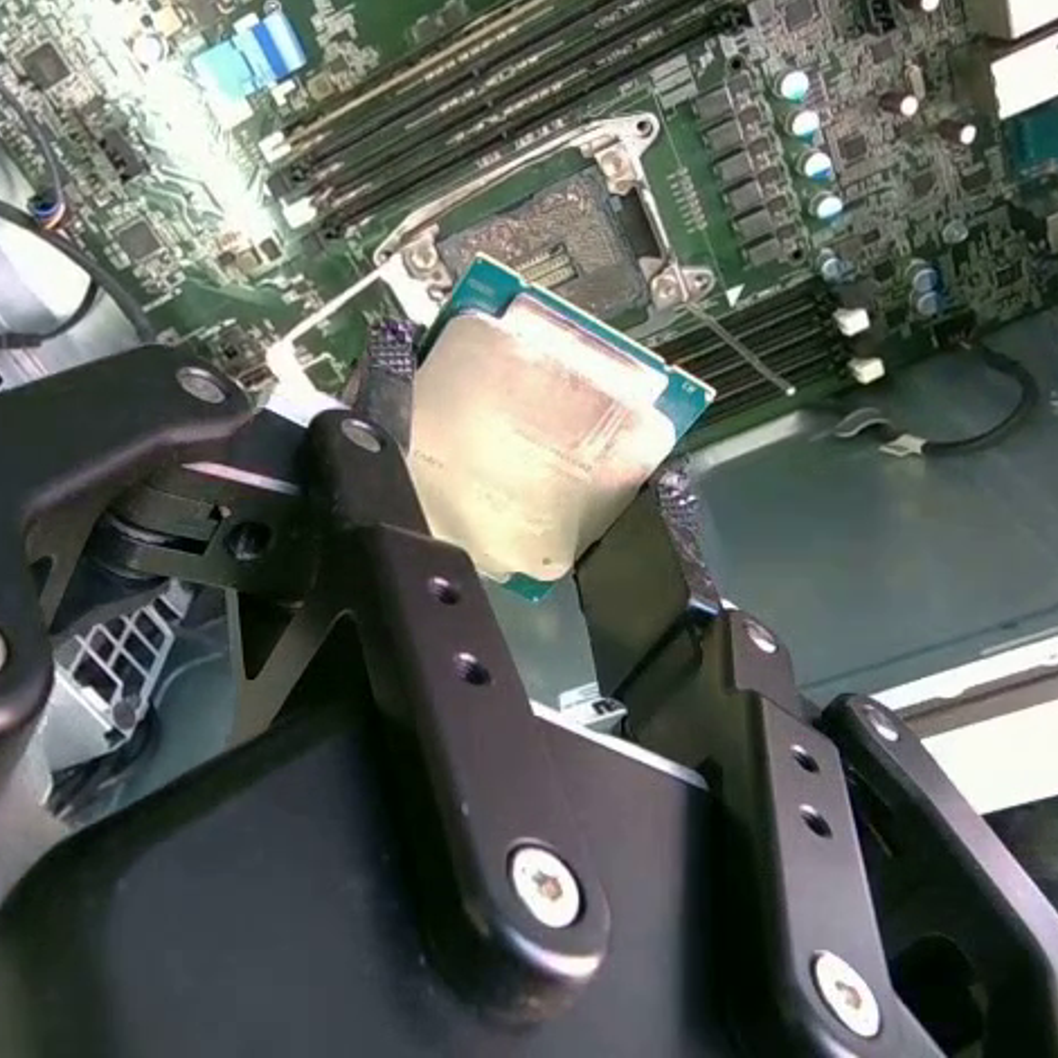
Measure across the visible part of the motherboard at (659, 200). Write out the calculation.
Real size ≈ 31.7 cm
Endpoints: (68, 200), (1020, 200)
Apparent size = 1020 − 68 = 952 px
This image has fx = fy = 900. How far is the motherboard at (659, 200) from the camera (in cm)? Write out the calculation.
Distance from the camera = focal length × real size / apparent size = 900 × 31.7 / 952 = 30.0 cm
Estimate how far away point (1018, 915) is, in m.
0.085
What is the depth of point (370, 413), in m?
0.124
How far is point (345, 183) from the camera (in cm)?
29.2
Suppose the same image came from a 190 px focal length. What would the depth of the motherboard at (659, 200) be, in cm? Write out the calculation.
Distance from the camera = focal length × real size / apparent size = 190 × 31.7 / 952 = 6.3 cm
